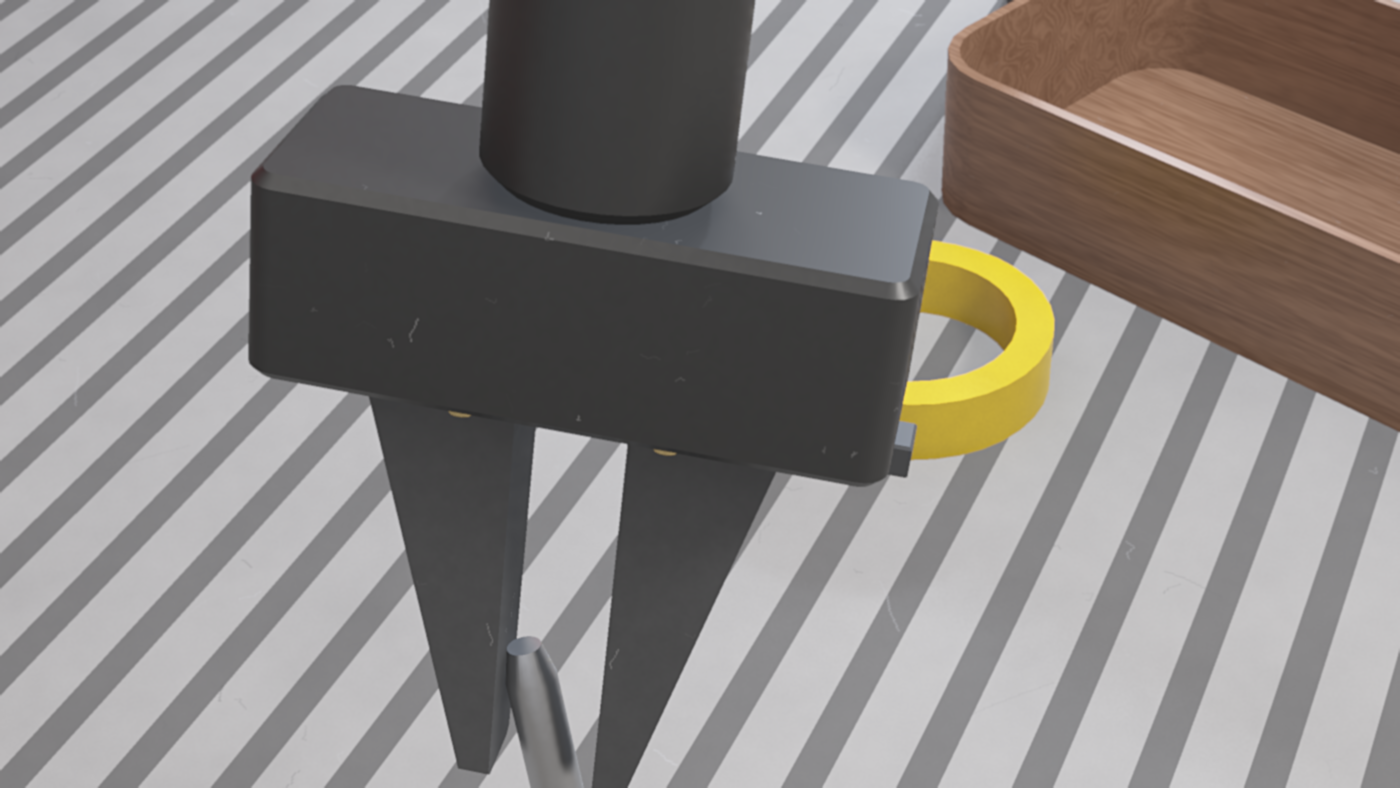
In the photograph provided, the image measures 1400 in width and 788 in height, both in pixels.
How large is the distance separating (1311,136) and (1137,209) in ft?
0.493

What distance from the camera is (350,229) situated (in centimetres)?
35.7

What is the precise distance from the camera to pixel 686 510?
1.262 feet

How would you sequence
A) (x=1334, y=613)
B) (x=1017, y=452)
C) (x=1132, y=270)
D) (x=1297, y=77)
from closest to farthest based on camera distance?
(x=1334, y=613)
(x=1017, y=452)
(x=1132, y=270)
(x=1297, y=77)

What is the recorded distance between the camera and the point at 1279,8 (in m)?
0.948

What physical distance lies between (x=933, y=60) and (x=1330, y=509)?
329mm

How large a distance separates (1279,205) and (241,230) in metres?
0.401

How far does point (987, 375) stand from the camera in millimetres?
788

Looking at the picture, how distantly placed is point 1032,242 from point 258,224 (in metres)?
0.563

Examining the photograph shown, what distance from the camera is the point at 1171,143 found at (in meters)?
0.949

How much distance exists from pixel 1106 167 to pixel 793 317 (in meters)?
0.513

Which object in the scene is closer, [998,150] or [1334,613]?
[1334,613]

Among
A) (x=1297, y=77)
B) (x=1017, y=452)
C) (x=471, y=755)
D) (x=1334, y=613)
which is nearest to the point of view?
(x=471, y=755)

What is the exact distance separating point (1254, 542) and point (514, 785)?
0.841 feet

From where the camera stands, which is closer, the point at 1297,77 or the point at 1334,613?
the point at 1334,613

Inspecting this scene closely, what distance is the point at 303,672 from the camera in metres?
0.714

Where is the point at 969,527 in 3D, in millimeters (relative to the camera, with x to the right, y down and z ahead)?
(89, 44, 762)

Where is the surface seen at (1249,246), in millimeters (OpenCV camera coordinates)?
(193, -52, 809)

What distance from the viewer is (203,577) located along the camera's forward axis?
751mm

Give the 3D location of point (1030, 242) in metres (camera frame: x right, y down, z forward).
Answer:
(0.127, -0.058, 0.887)

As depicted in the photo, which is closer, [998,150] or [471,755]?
[471,755]

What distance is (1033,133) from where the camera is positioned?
0.860 metres

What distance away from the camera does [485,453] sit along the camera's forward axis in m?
0.386
